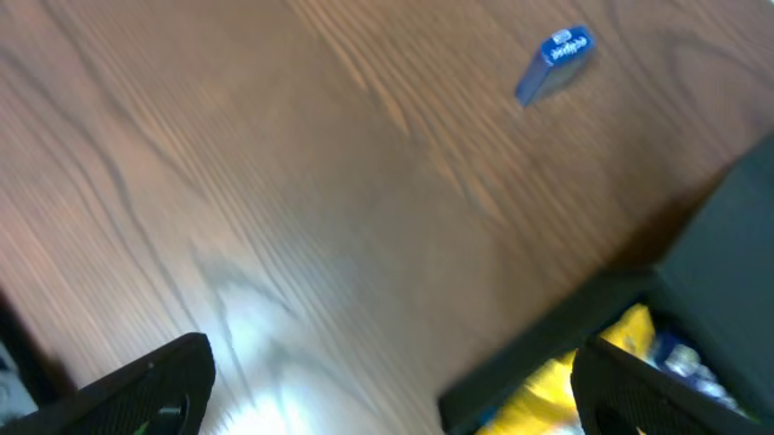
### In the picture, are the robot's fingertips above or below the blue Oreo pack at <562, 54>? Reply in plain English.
In the picture, the robot's fingertips are below the blue Oreo pack at <562, 54>.

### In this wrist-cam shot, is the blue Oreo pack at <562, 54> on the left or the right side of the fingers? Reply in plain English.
With the gripper as reference, the blue Oreo pack at <562, 54> sits to the right.

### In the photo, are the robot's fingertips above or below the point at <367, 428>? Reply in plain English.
The robot's fingertips appear above the point at <367, 428> in the photo.

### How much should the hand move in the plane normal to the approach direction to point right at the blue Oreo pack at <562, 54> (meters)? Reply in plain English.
To center the blue Oreo pack at <562, 54> on the tool axis, the gripper moves 0.13 m to the right and 0.05 m up.

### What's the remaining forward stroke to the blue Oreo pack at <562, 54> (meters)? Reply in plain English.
The approach-axis offset between the TCP and the blue Oreo pack at <562, 54> is 0.25 m.

